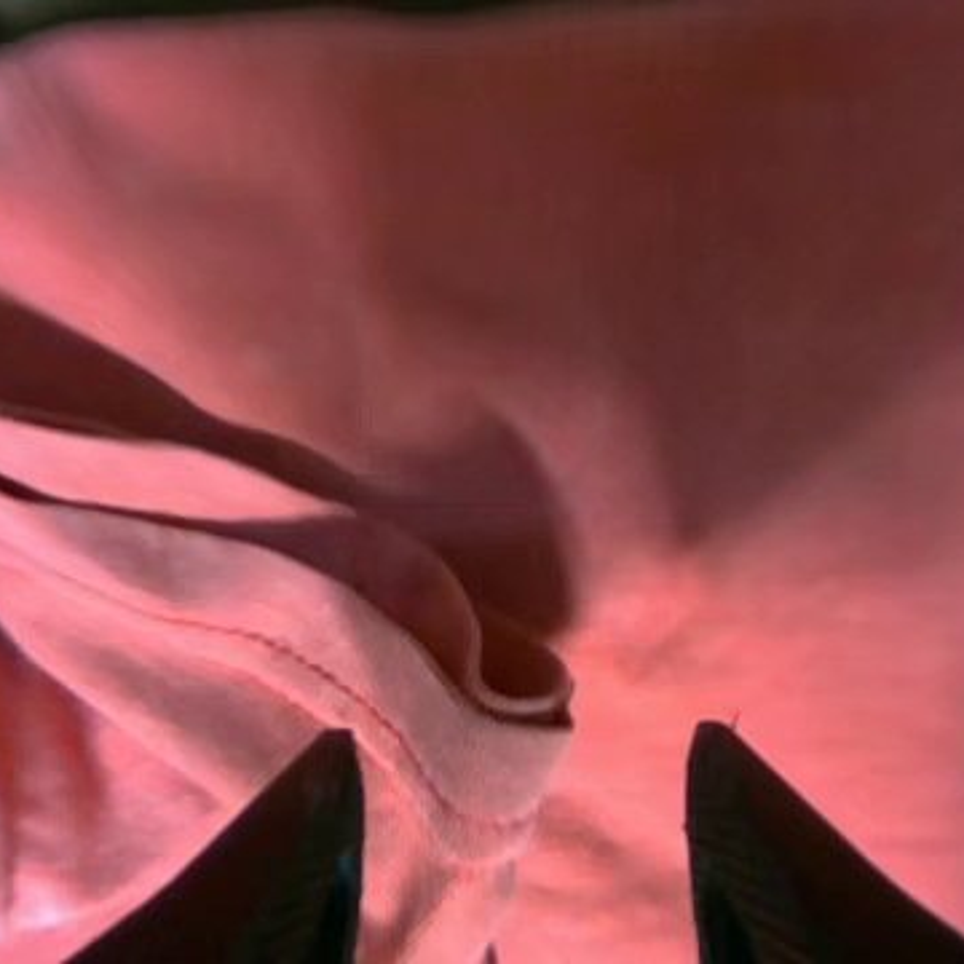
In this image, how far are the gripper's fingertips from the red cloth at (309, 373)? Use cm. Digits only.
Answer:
7.5
